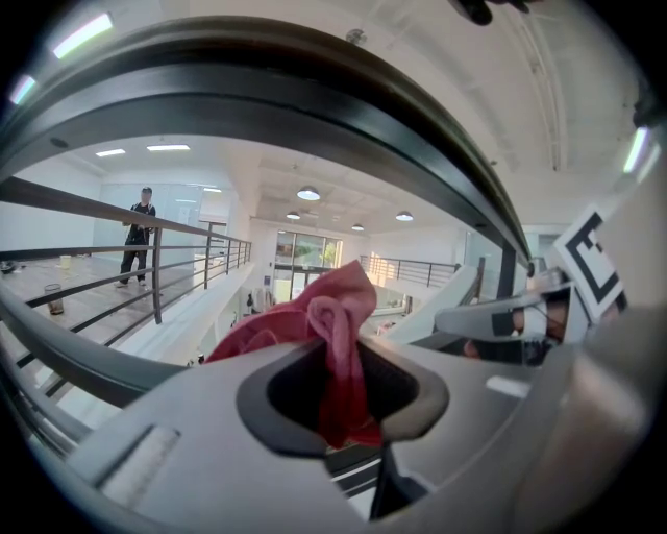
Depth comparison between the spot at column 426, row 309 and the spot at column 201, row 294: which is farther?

Of the two, the spot at column 426, row 309 and the spot at column 201, row 294, the farther is the spot at column 426, row 309.

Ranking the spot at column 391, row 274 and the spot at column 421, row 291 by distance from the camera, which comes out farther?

Of the pair the spot at column 391, row 274 and the spot at column 421, row 291, the one farther out is the spot at column 391, row 274.

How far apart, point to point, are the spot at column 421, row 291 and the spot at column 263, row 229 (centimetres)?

distance from the spot at column 421, row 291 to the spot at column 263, row 229 is roughly 674 cm

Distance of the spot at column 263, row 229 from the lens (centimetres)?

The spot at column 263, row 229 sits 646 cm from the camera.

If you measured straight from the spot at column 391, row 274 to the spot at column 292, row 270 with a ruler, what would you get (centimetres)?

The segment joining the spot at column 391, row 274 and the spot at column 292, row 270 has a length of 450 cm.

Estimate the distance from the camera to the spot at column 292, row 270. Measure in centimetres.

The scene depth at the spot at column 292, row 270 is 728 cm.

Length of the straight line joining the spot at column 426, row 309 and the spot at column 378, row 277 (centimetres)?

In the real scene, the spot at column 426, row 309 and the spot at column 378, row 277 are separated by 442 cm, point to point.

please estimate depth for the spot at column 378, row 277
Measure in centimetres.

The spot at column 378, row 277 is at a depth of 675 cm.

